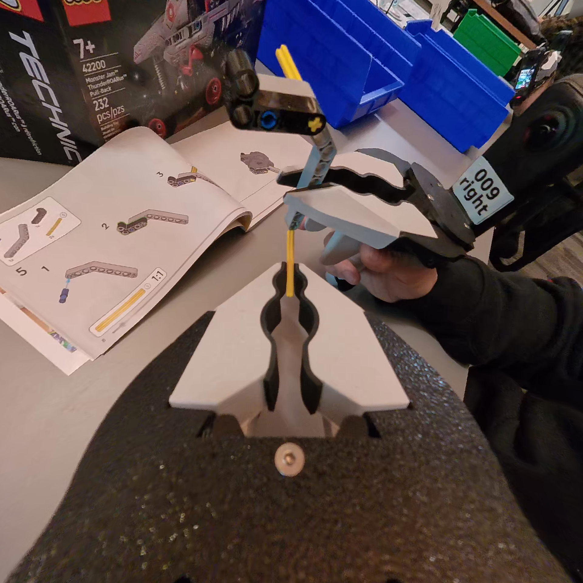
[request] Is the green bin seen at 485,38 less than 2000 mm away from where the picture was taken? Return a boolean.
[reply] True
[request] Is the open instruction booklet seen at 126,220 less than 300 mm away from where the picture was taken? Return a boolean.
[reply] True
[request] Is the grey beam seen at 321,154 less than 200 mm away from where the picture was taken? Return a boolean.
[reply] True
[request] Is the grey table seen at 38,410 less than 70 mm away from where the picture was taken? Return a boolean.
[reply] False
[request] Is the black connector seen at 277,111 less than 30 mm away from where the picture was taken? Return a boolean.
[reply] False
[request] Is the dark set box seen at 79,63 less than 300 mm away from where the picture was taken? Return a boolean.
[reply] True
